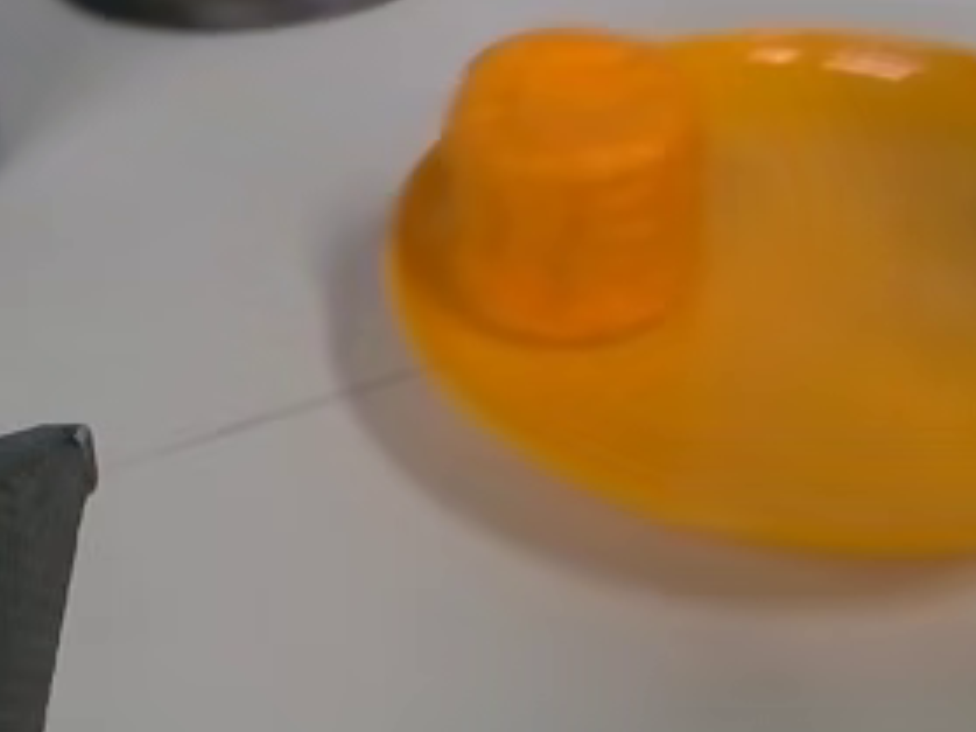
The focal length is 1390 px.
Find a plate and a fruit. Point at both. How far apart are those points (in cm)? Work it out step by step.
Plate: pixel (970, 309), depth ≈ 30.8 cm
Fruit: pixel (575, 176), depth ≈ 28.4 cm
Gap across the image ≈ 9.4 cm
Depth gap = 30.8 - 28.4 = 2.4 cm
Distance = sqrt(gap across the image^2 + depth gap^2) = sqrt(9.4^2 + 2.4^2) = 9.7 cm
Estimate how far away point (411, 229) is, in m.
0.315
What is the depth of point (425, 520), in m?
0.273
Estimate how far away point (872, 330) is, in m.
0.304
